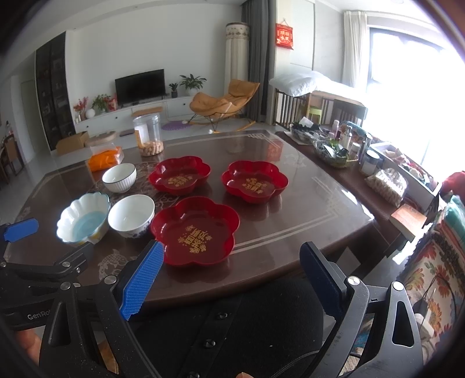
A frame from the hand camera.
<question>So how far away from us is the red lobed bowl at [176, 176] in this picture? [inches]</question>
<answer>about 21.2 in</answer>
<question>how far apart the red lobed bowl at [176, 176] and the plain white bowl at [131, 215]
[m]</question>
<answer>about 0.206 m</answer>
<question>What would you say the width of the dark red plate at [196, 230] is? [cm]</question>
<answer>about 17.1 cm</answer>
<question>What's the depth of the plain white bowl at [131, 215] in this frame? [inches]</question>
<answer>about 14.7 in</answer>
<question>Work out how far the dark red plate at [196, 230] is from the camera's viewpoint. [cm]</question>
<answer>about 37.6 cm</answer>
